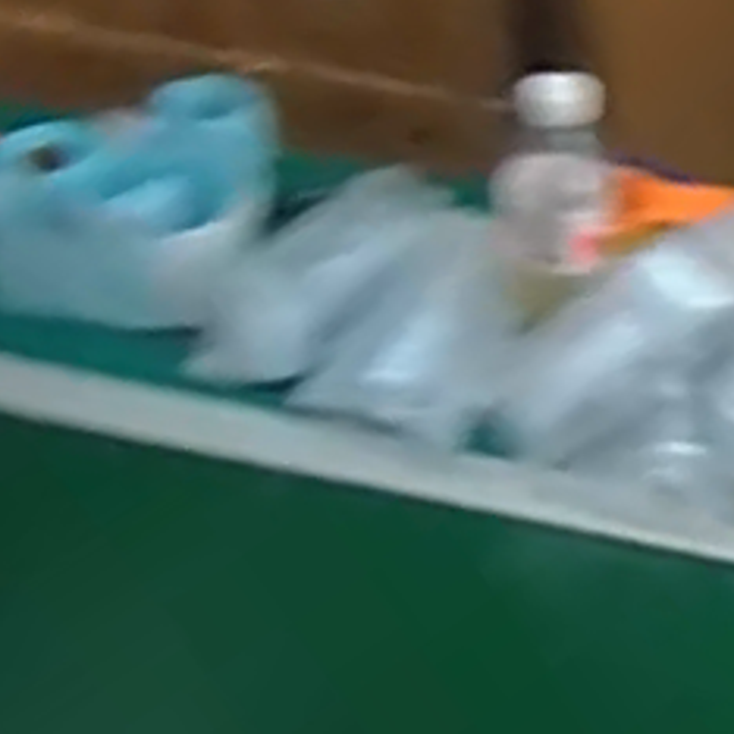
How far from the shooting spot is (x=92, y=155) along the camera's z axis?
132.8 centimetres

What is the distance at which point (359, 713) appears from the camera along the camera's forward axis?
51.17 inches

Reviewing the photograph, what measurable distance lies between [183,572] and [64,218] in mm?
270

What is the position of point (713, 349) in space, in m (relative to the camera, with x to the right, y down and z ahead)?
(0.216, -0.011, 1.080)

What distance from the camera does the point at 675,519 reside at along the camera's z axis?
1072 mm

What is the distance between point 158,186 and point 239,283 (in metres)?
0.10

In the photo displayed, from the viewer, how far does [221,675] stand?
129.8 cm

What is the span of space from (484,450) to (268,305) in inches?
8.02

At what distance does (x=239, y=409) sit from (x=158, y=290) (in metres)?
0.13

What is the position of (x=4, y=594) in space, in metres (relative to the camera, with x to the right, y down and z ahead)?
(-0.258, 0.162, 1.271)

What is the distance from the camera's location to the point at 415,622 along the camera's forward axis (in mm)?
1293

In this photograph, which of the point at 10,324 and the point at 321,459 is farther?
the point at 10,324

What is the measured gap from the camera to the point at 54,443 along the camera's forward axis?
124.7 cm

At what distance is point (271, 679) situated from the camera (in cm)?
130.3

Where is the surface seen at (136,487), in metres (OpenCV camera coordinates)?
(-0.164, 0.086, 1.260)

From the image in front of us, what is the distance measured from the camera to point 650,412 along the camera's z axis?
3.592 feet

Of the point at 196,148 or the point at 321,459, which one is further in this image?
the point at 196,148

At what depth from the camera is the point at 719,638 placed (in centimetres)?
124.8

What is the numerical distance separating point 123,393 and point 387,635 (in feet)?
0.87

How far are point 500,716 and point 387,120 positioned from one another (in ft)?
2.98
